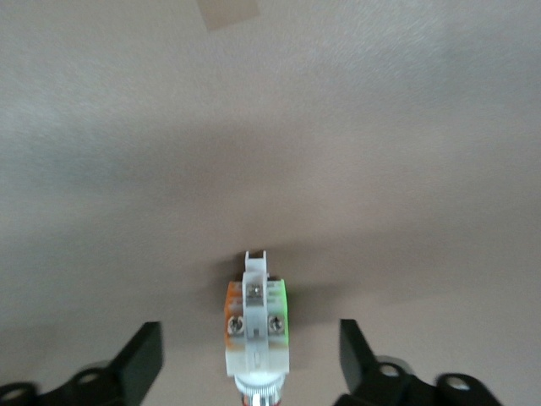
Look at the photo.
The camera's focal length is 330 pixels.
Input: Work out how far the spot at pixel [528, 334] is from the camera's viewpoint. I need it in cm. Roughly is fine. Digits only.
Output: 20
Input: Kindly provide the distance between the spot at pixel [398, 276] and the red button at pixel [255, 325]. I need it in cm. Roughly is fine. Digits only.
Output: 9
Input: What's the camera depth reading for the red button at pixel [255, 325] in cm? Roughly is fine. Digits only.
Output: 15
Input: Compute the depth of the spot at pixel [398, 276] in camera coordinates. I need it in cm. Roughly is fine. Digits only.
Output: 18
Input: Depth of the spot at pixel [68, 235] from the viewer in cm? Roughly is fine. Digits only.
Output: 17
Input: Q: distance between the spot at pixel [68, 235] and the spot at pixel [169, 209] in cm? Roughly is fine. Digits only.
Output: 5
Input: The spot at pixel [177, 134] to the spot at pixel [528, 334], how far in cm? Roughly is fine. Digits only.
Output: 23
